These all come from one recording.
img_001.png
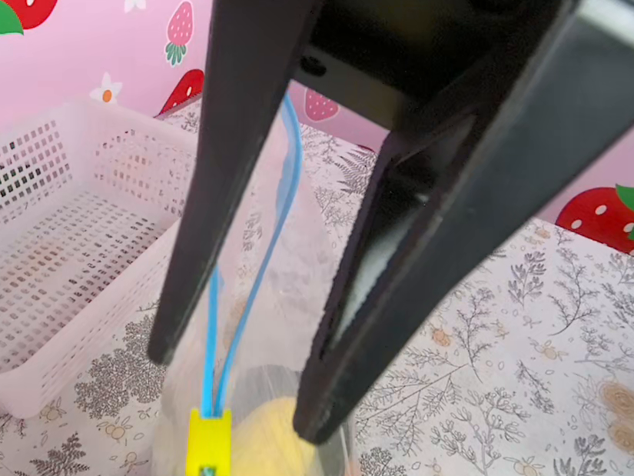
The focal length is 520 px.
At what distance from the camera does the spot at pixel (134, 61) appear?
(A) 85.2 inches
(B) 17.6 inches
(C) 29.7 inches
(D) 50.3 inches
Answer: (C) 29.7 inches
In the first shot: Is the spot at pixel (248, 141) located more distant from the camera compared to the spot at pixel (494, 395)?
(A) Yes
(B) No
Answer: (B) No
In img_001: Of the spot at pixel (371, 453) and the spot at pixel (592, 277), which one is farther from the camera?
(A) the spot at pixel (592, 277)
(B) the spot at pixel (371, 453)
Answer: (A) the spot at pixel (592, 277)
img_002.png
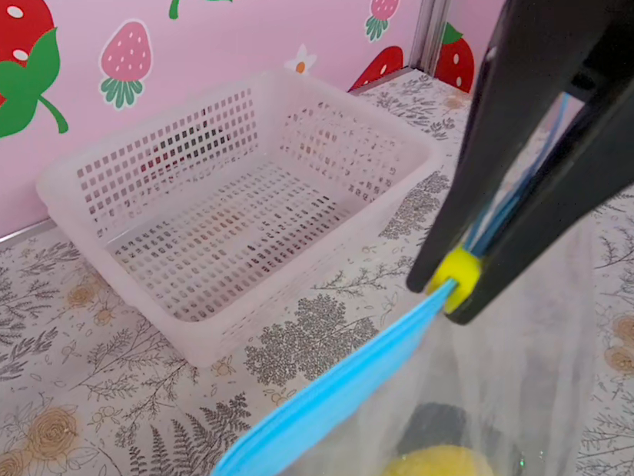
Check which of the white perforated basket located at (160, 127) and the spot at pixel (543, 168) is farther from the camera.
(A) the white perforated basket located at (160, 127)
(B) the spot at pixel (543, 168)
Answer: (A) the white perforated basket located at (160, 127)
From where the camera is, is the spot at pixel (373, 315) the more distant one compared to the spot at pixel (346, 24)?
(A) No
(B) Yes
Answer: (A) No
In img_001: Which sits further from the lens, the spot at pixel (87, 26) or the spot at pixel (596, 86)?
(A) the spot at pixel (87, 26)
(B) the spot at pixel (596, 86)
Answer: (A) the spot at pixel (87, 26)
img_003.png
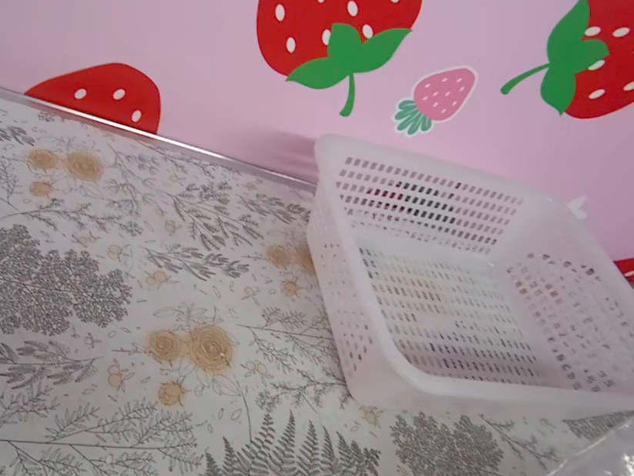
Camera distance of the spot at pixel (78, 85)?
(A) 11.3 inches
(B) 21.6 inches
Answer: (B) 21.6 inches
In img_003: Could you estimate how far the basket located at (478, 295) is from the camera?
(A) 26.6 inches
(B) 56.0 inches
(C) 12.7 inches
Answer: (A) 26.6 inches
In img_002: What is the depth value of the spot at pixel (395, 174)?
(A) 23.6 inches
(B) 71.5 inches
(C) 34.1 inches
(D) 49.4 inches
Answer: (A) 23.6 inches
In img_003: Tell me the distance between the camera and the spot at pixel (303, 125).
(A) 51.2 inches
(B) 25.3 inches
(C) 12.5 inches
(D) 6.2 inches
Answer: (B) 25.3 inches
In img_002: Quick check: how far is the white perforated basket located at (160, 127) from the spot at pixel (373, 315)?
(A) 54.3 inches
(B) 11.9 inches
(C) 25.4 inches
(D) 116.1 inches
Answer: (B) 11.9 inches
